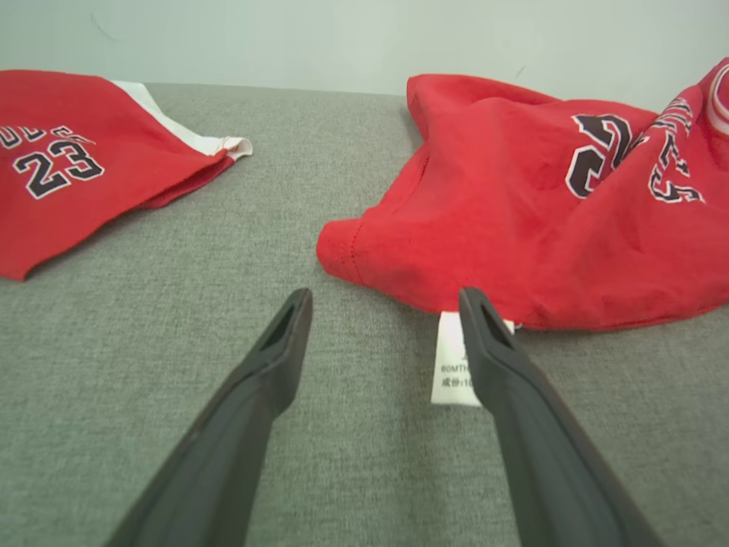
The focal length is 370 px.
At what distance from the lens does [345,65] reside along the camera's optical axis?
0.51m

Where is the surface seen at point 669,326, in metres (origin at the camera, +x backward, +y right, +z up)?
(-0.163, 0.146, -0.025)

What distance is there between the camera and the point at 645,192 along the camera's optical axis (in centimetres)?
20.9

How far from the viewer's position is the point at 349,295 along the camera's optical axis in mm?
162

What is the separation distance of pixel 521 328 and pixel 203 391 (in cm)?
13.1

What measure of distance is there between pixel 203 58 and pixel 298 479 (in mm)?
550

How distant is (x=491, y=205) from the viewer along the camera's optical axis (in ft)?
0.52

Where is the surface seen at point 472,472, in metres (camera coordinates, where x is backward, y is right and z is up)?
(-0.121, 0.037, -0.069)

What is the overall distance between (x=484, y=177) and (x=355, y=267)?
0.08m

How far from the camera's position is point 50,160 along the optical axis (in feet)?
0.62

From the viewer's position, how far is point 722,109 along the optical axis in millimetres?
271

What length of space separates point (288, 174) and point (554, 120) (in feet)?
0.58

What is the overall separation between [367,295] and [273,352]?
0.08m

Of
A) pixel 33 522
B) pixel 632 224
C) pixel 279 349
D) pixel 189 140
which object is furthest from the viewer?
pixel 189 140

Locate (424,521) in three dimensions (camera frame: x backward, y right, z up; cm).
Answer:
(-11.1, 1.9, -8.0)

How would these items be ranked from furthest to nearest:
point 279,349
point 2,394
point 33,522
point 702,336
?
point 702,336, point 2,394, point 33,522, point 279,349

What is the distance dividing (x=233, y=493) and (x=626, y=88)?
0.73 metres

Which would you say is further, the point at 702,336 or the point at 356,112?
the point at 356,112

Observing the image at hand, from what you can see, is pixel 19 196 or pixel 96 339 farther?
pixel 19 196

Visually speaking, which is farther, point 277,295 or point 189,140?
point 189,140

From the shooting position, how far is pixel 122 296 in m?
0.15

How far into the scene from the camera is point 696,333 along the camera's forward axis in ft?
0.53

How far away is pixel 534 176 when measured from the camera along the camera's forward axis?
0.22 meters
